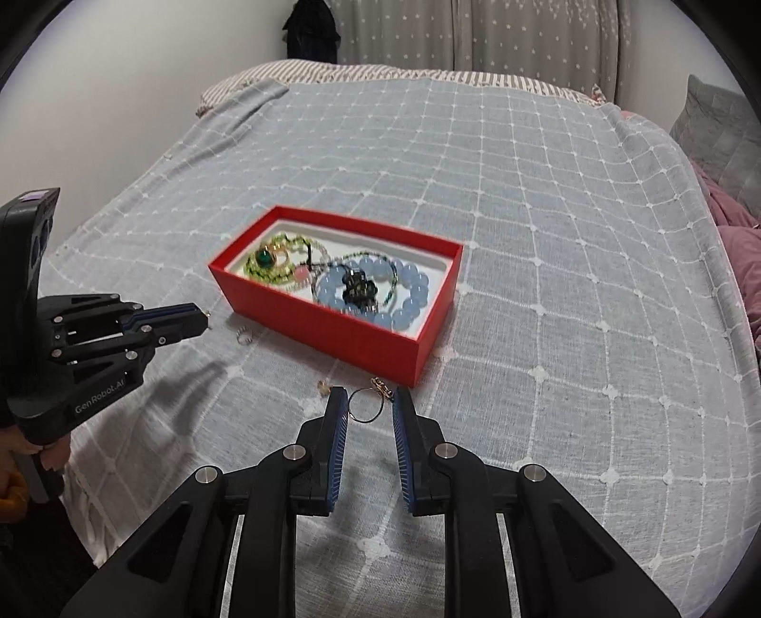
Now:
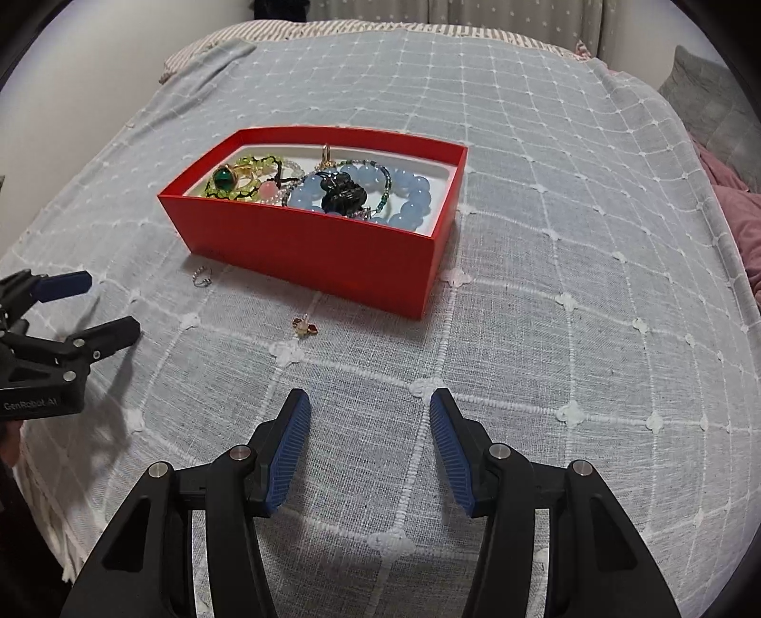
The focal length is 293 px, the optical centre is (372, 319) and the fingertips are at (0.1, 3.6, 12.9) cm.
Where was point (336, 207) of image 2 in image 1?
[353, 300]
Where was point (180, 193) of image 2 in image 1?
[226, 265]
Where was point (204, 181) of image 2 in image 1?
[246, 255]
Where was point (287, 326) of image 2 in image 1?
[313, 386]
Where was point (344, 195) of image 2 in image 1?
[359, 291]
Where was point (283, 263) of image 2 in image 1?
[311, 337]
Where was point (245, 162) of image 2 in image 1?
[281, 241]
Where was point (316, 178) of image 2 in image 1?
[339, 270]
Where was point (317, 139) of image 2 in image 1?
[341, 225]
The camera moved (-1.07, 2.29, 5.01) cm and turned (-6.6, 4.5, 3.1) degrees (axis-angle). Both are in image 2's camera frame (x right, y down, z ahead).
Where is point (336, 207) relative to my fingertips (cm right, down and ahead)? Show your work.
Same point in image 1: (353, 300)
Lens distortion: too large to triangulate
Depth by eye ≈ 14.0 cm
Right of the camera ≈ -1.8 cm
Down from the camera ≈ -5.7 cm
From the fingertips = (right, down, depth) − fingertips = (-1.8, -5.7, 14.0) − (0.1, 3.6, 12.9) = (-1.9, -9.3, 1.1) cm
Would the fingertips close on that exact spot? no
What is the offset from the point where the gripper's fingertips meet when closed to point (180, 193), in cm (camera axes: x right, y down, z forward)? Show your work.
Same point in image 1: (226, 265)
Lens distortion: too large to triangulate
Depth by eye ≈ 15.8 cm
Right of the camera ≈ -13.4 cm
Down from the camera ≈ -8.8 cm
From the fingertips = (right, down, depth) − fingertips = (-13.4, -8.8, 15.8) − (0.1, 3.6, 12.9) = (-13.5, -12.4, 2.9) cm
Would the fingertips close on that exact spot? no
